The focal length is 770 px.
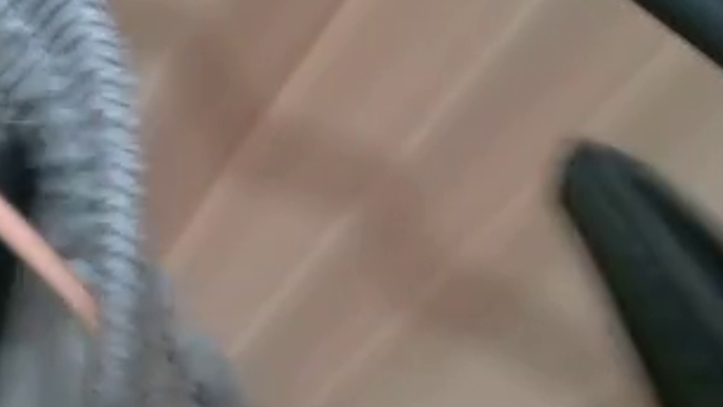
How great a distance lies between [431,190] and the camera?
56.3 centimetres

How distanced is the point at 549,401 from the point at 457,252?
0.152m

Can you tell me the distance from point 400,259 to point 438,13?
7.49 inches

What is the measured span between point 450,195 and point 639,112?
0.133m

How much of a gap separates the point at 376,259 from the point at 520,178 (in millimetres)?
125

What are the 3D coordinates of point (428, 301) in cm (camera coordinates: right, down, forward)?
(5.0, 7.6, 61.1)

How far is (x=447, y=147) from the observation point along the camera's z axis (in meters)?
0.546

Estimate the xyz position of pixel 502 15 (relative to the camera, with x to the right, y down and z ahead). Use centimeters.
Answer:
(8.6, -11.8, 49.6)

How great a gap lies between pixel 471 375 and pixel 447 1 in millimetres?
302

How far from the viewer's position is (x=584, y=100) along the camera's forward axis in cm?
51.5

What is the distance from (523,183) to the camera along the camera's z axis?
55.1cm

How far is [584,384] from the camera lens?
2.048ft

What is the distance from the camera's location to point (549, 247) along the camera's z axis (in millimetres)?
574

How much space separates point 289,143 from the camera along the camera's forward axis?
0.563m

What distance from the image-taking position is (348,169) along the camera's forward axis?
0.564 meters

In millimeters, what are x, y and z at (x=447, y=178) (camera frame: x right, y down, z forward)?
(59, -18, 557)

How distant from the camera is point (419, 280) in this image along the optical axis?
60.3 centimetres

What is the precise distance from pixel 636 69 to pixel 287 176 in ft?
0.803
